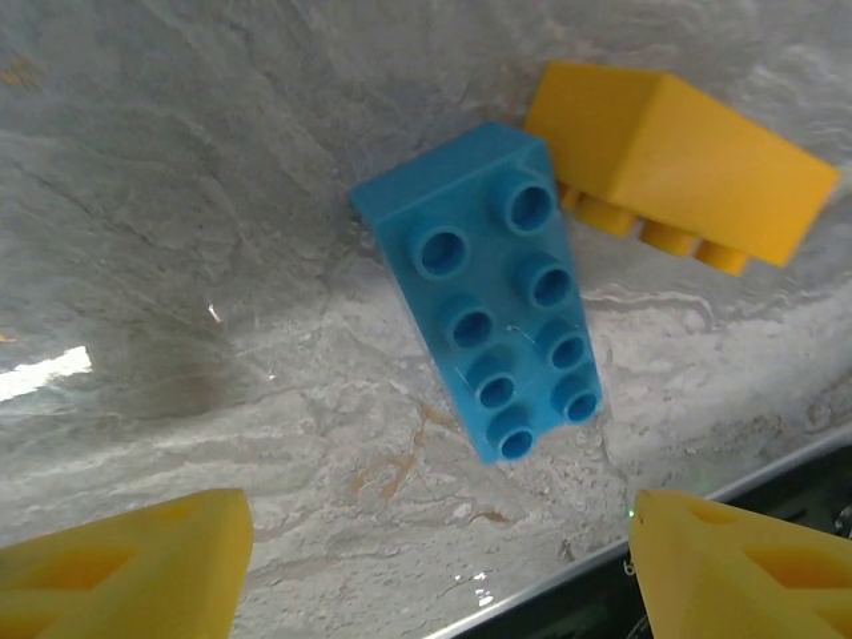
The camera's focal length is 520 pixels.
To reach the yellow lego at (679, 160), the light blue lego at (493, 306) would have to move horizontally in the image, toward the right.
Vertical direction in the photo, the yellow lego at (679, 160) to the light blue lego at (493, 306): down.
